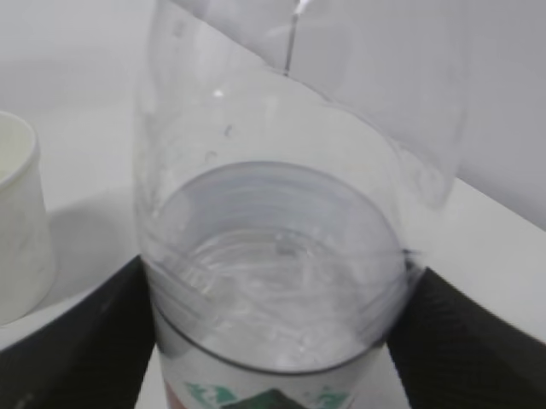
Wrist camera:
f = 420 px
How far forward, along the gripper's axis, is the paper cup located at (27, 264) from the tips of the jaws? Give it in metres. ~0.071 metres.
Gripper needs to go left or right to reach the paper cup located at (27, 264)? Left.
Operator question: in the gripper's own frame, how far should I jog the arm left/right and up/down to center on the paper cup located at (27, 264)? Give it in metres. Left: 0.114 metres; down: 0.042 metres.
